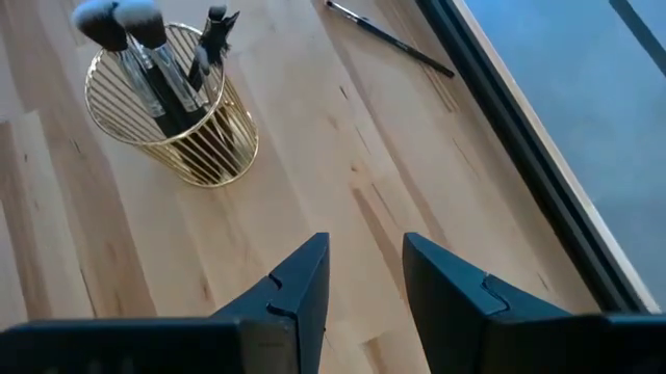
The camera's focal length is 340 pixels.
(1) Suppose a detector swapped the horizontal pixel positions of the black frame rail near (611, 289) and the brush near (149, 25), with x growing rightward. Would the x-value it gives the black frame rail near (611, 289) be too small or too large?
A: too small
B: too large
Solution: A
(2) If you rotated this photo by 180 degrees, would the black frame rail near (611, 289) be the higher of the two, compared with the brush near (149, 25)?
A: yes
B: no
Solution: A
